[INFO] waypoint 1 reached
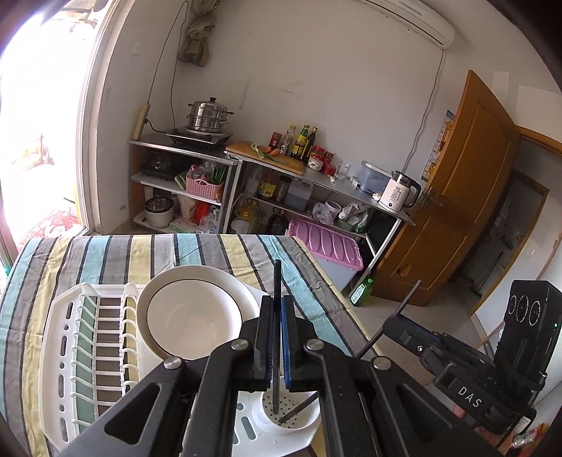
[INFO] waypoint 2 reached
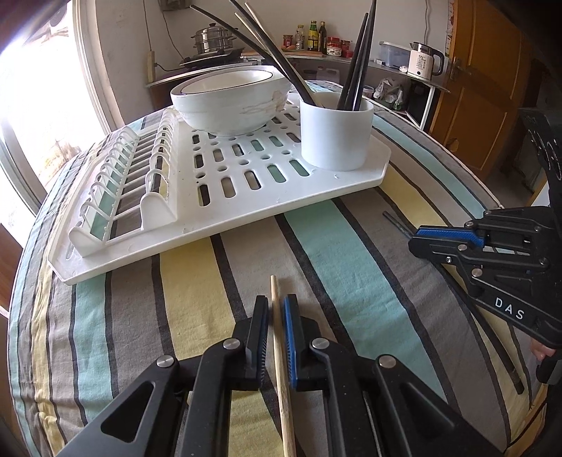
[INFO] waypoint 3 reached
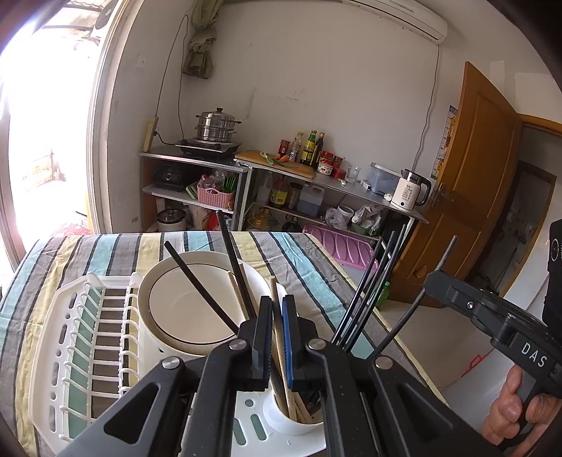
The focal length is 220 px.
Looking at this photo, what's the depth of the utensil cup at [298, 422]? The range from the camera to the utensil cup at [298, 422] is 0.140 meters.
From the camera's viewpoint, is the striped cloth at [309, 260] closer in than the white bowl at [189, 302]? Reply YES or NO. NO
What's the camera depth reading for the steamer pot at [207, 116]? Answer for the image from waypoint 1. The distance from the camera to the steamer pot at [207, 116] comes out to 1.069 meters.
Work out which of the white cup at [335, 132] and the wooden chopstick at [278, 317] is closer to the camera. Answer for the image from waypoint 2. The white cup at [335, 132] and the wooden chopstick at [278, 317] differ in depth, and the closer of them is the wooden chopstick.
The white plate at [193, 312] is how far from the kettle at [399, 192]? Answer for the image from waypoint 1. The 3D distance between the kettle at [399, 192] and the white plate at [193, 312] comes to 1.229 meters.
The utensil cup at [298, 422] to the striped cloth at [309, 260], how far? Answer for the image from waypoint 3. The utensil cup at [298, 422] and the striped cloth at [309, 260] sit about 0.363 meters from each other.
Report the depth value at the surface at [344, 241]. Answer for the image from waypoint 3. The camera sees the surface at [344, 241] at a depth of 1.464 meters.
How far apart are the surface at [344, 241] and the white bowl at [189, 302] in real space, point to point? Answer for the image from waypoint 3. The real-world distance between the surface at [344, 241] and the white bowl at [189, 302] is approximately 1.352 meters.
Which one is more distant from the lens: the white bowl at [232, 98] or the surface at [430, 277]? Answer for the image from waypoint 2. Comparing the surface at [430, 277] and the white bowl at [232, 98], the more distant object is the white bowl at [232, 98].
